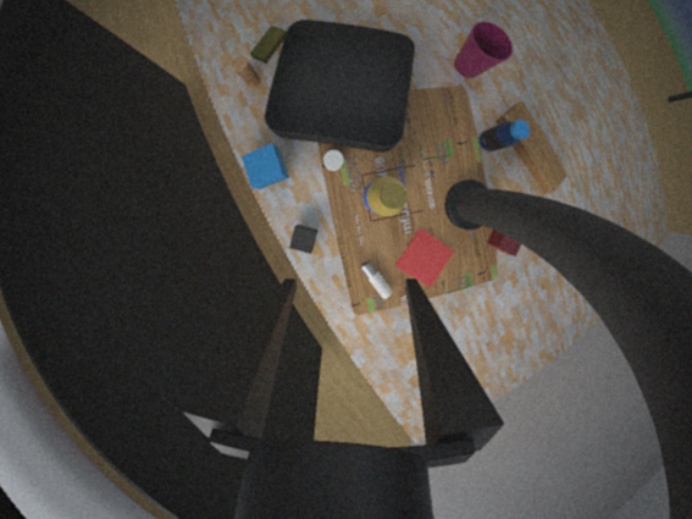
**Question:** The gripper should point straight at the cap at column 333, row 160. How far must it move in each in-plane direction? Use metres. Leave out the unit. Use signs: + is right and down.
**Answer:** [-0.043, -0.004]

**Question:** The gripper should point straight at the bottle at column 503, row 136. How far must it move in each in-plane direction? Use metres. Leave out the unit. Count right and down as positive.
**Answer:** [0.231, -0.057]

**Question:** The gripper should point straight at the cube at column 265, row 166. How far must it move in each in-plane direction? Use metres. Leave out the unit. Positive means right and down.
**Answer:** [-0.143, -0.007]

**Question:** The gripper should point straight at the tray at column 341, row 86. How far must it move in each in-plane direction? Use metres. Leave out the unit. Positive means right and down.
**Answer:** [-0.034, -0.126]

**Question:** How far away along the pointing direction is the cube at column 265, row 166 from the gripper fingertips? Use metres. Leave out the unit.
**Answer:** 0.268

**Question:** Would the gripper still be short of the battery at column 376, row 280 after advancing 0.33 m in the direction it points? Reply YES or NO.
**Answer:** NO.

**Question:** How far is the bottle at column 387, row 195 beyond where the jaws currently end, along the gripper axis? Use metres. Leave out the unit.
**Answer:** 0.177

